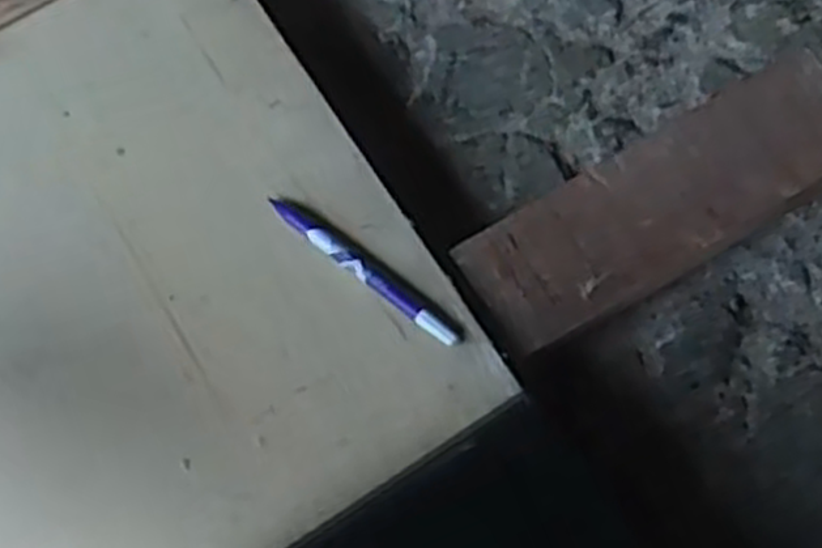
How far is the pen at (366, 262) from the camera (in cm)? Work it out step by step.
Edge pixels: (272, 197), (464, 342)
Physical span parallel to the image plane ~ 12.6 cm
Apparent span = sqrt((464 - 272)**2 + (342 - 197)**2) = 241 px
Focal length ~ 1050 px
Depth = focal length * physical span / apparent span = 1050 * 12.6 / 241 = 54.9 cm
